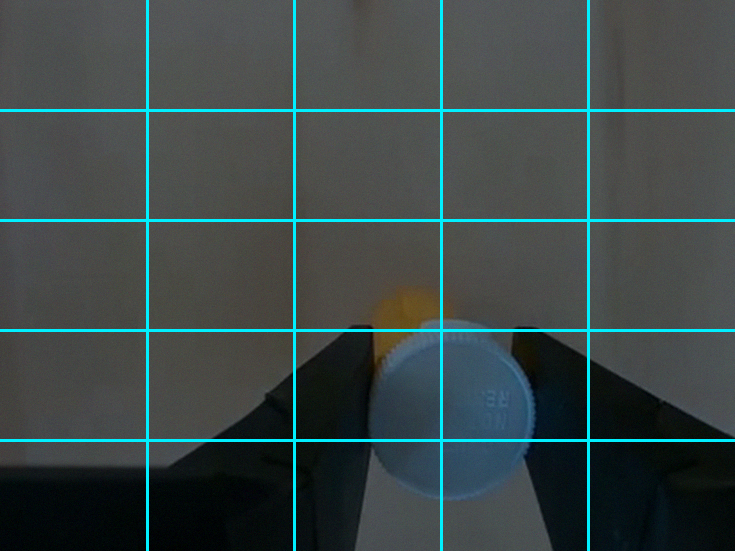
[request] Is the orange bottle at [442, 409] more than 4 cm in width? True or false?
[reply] False.
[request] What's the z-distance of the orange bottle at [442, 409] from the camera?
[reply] 8.6 cm.
